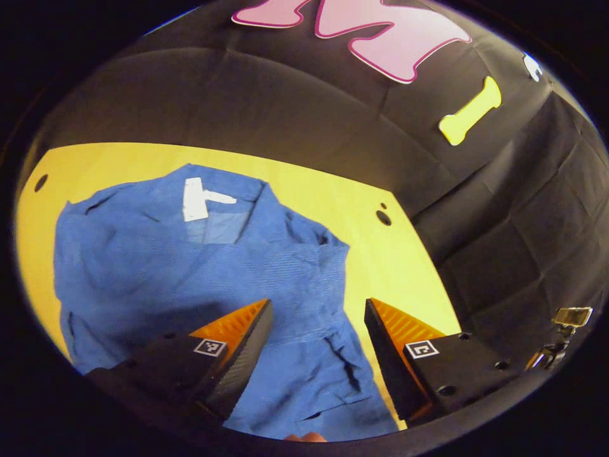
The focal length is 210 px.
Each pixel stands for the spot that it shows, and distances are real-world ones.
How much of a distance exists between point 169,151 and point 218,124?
12.2cm

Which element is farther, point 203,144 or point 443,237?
point 443,237

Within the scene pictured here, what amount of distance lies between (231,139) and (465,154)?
641 millimetres

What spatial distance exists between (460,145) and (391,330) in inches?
23.74

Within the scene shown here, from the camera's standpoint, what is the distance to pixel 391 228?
0.466 metres

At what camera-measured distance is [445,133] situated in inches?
14.59

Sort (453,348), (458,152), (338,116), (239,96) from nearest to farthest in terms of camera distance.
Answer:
(453,348)
(239,96)
(338,116)
(458,152)

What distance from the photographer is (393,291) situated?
0.332 metres

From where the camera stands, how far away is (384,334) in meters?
0.088

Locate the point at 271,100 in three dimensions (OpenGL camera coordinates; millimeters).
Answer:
(-61, 249, -281)

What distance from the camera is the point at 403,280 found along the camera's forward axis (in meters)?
0.365

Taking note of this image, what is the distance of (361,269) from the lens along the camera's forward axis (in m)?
0.337

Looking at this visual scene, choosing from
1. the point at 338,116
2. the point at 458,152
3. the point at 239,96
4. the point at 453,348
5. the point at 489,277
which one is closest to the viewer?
the point at 453,348

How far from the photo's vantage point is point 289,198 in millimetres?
374

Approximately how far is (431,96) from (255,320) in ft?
1.666

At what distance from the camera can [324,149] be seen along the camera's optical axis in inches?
16.39

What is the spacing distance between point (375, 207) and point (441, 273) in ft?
1.791

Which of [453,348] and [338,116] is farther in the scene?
[338,116]

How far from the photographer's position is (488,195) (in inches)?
20.19

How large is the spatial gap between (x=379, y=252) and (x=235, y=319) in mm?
339

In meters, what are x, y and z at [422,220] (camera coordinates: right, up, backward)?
(0.496, 0.041, -0.750)

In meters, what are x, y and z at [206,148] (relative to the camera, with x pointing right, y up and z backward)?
(-0.206, 0.188, -0.356)

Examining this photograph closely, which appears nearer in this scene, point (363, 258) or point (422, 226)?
point (363, 258)
